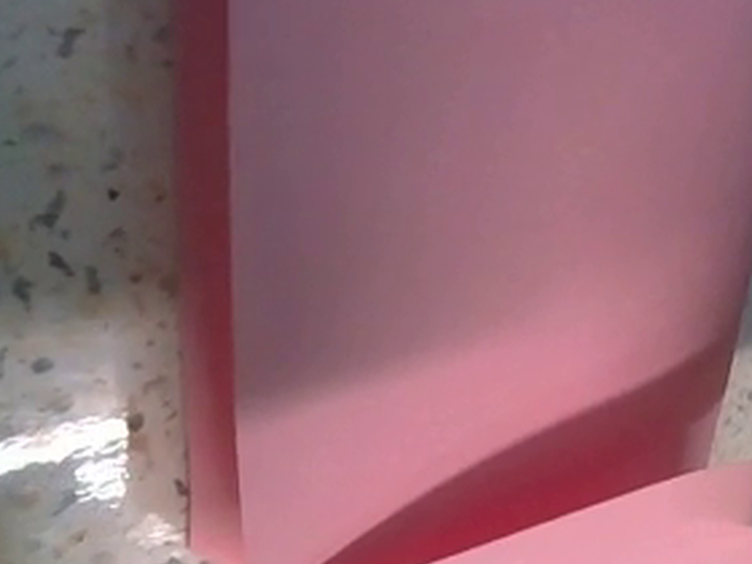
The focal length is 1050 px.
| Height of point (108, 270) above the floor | 0.0 inches |
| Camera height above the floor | 3.4 inches |
